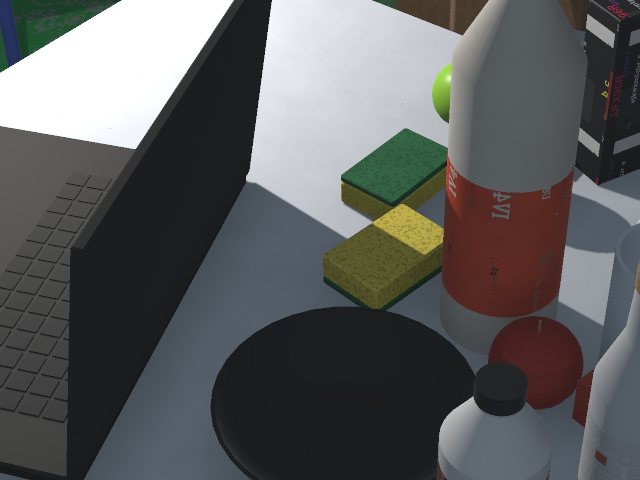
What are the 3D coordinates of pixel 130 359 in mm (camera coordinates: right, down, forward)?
(-133, 84, 987)

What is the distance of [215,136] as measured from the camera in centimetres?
103.7

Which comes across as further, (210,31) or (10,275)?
(210,31)

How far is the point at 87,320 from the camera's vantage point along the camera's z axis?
0.849m

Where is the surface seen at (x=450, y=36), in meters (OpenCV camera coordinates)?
(0.127, -0.198, 1.372)

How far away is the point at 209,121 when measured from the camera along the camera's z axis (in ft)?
3.293

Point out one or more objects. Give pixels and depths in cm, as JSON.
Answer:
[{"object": "sponge", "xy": [396, 175], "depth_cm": 116.2}, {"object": "laptop", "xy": [114, 250], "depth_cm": 86.1}]

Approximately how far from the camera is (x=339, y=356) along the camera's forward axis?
40.07 inches

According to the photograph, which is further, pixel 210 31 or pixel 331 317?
pixel 210 31

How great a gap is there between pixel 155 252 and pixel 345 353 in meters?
0.159

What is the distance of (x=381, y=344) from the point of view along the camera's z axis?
1.014 meters

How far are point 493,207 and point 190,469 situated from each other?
0.896 feet

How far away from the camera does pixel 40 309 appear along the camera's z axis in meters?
1.071

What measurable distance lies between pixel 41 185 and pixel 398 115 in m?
0.324

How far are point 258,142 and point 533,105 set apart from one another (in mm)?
401

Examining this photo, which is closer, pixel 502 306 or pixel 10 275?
pixel 502 306

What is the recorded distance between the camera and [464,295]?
3.340 ft

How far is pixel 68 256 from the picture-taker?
43.97 inches
